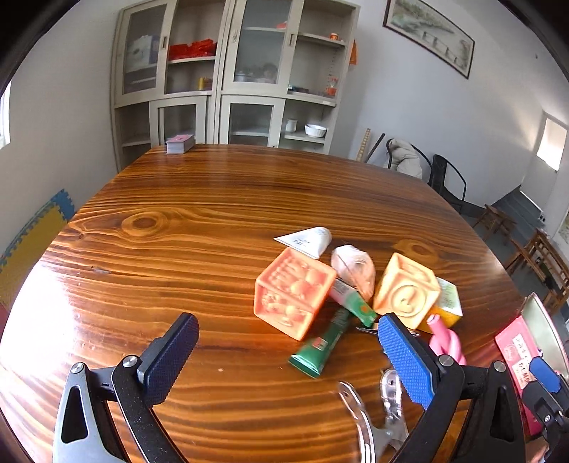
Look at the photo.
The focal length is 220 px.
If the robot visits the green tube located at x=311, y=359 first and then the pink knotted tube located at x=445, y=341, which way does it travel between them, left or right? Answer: right
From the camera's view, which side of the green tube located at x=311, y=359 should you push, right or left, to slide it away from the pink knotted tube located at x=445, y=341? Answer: right
